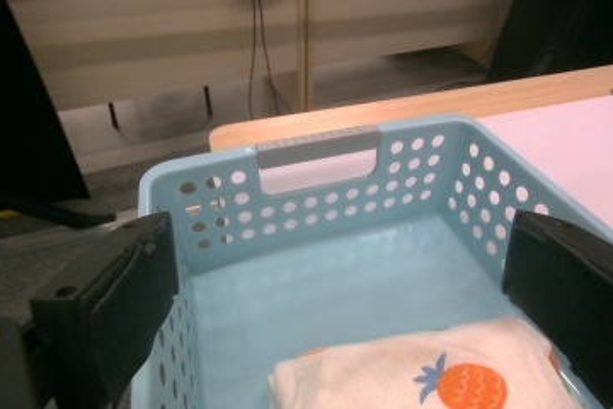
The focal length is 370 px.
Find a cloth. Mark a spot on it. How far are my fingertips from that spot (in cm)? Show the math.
Where the fingertips would meet: at (333, 229), depth ~ 11.4 cm
Cloth: at (418, 367), depth ~ 19.2 cm
Forward = object depth - fingertip depth = 19.2 - 11.4 = 7.8 cm
Right of the fingertips ~ 5.1 cm
Down from the fingertips ~ 7.7 cm
Straight-line distance = sqrt(forward**2 + right**2 + down**2) = sqrt(7.8**2 + 5.1**2 + 7.7**2) = 12.1 cm
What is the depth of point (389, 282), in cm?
24.7
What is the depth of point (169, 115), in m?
1.637
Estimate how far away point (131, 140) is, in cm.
149.5
